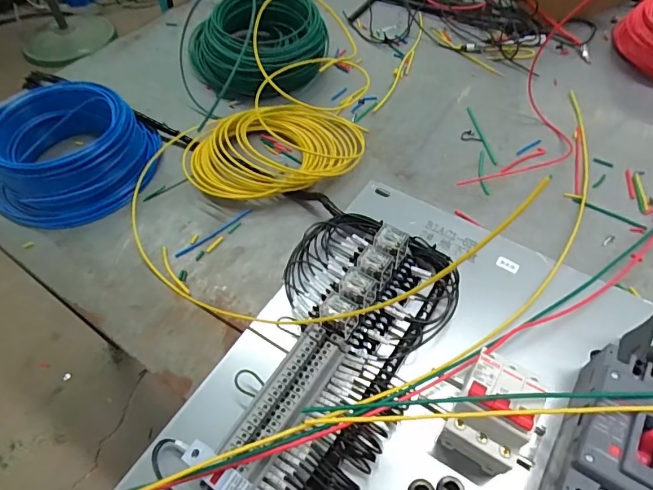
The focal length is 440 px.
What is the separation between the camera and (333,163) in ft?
1.901

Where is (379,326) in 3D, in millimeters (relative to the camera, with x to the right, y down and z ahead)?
(50, 76, 413)

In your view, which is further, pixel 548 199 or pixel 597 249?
pixel 548 199

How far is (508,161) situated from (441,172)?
92 millimetres

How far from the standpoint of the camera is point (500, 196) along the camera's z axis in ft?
1.789

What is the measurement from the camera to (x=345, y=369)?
1.247 ft

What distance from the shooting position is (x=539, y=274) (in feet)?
1.493

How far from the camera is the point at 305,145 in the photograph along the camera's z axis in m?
0.591

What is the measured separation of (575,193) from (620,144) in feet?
0.408

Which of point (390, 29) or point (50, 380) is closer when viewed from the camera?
point (390, 29)

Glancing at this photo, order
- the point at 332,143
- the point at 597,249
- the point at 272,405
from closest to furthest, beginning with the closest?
the point at 272,405 → the point at 597,249 → the point at 332,143

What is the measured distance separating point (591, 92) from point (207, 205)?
0.583 meters

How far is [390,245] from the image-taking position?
0.410 m

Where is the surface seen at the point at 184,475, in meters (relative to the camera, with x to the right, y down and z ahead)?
(-0.096, 0.157, 0.301)

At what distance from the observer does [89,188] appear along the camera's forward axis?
553mm

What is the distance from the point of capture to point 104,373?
3.508ft

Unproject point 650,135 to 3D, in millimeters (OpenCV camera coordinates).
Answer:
(444, -150, 597)

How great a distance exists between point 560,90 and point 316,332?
1.802ft

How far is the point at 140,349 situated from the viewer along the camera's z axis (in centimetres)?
44.7

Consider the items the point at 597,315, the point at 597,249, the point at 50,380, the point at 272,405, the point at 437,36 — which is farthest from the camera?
the point at 50,380

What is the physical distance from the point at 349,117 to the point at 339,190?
15.6 centimetres

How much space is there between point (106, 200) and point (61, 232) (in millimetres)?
65
